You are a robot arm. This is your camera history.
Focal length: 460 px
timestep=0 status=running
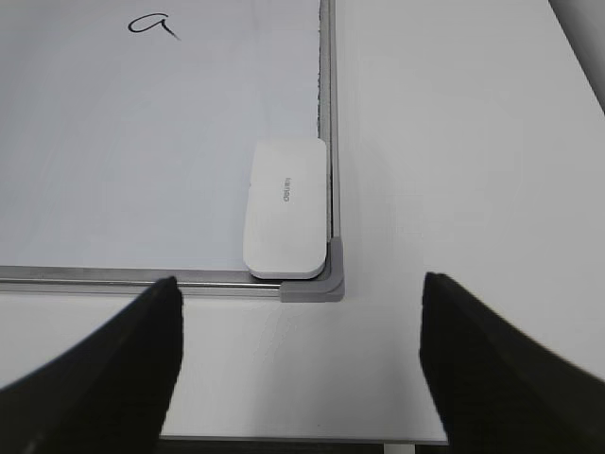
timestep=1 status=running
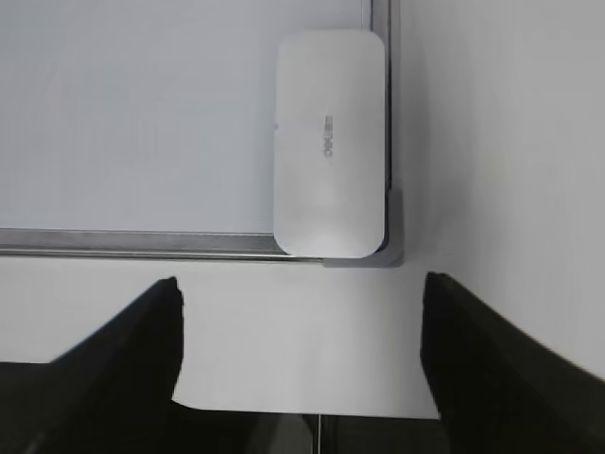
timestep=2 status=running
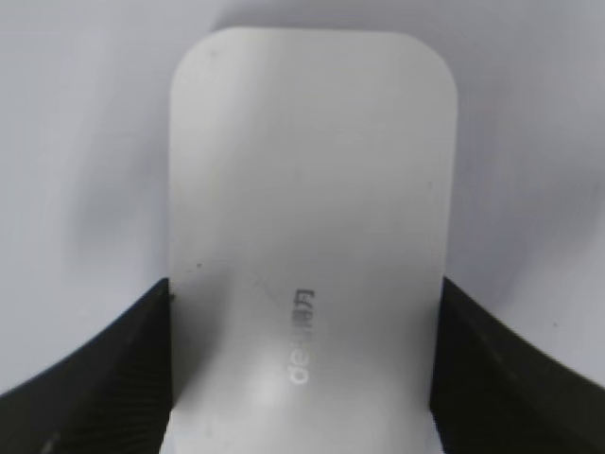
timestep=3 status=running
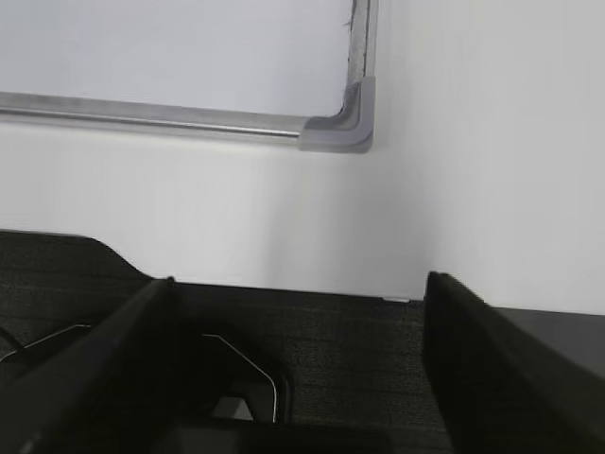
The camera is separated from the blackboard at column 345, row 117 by 305 mm.
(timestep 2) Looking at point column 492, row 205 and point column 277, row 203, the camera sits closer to point column 277, row 203.
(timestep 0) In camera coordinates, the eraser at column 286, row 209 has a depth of 378 mm.
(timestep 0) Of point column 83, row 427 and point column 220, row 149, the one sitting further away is point column 220, row 149.
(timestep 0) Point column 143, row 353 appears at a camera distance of 92 mm.
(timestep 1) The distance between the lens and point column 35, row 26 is 332 mm.
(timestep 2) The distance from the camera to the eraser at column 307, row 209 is 99 mm.
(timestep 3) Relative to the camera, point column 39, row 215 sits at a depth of 306 mm.
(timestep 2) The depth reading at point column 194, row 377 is 105 mm.
